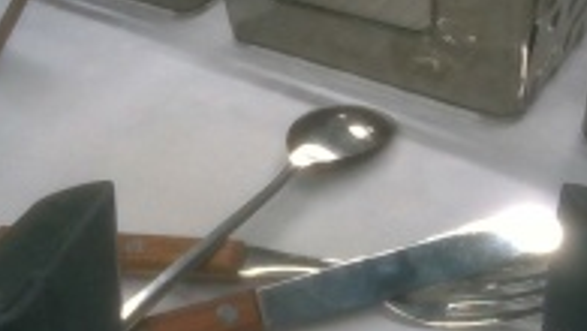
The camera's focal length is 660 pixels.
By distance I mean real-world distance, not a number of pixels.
spatial distance the spot at pixel x=13, y=191 to the spot at pixel x=16, y=73 - 9.6 cm
depth at the cutlery @ x=344, y=269 - 19.9 cm
real distance the spot at pixel x=549, y=209 to the cutlery @ x=344, y=269 - 7.6 cm
est. distance the spot at pixel x=576, y=10 to the spot at pixel x=341, y=94 - 9.8 cm
measured depth of the spot at pixel x=350, y=52 - 28.2 cm
the spot at pixel x=242, y=308 distance to camera - 19.3 cm
the spot at pixel x=341, y=94 camera range - 28.6 cm
